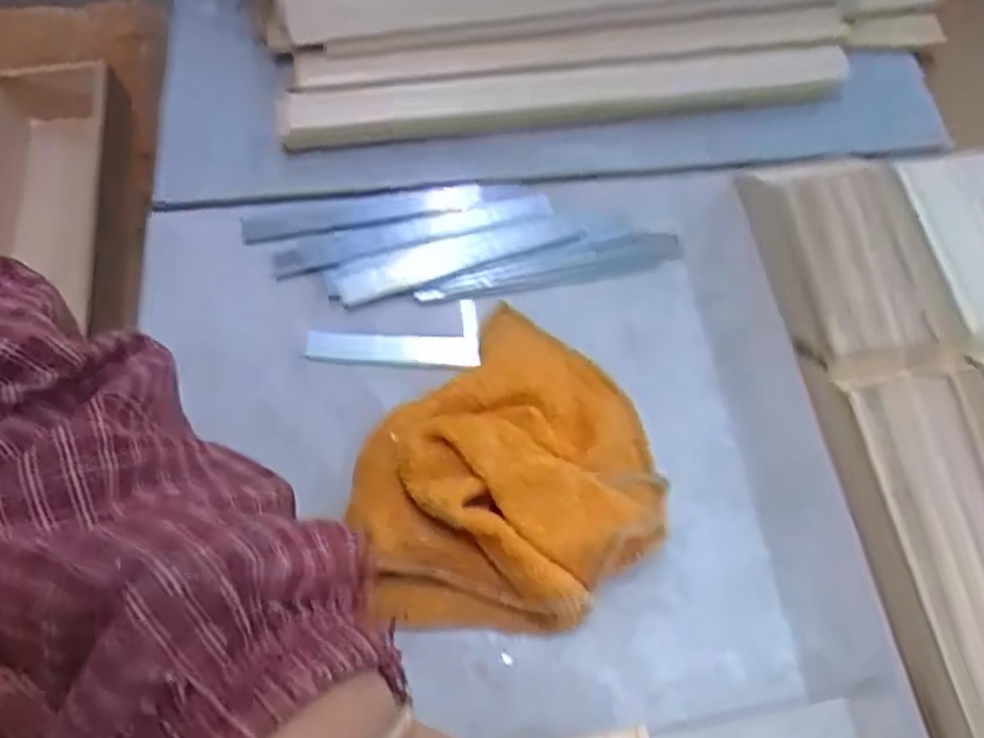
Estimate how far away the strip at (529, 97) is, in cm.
40.0
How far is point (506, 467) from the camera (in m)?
0.291
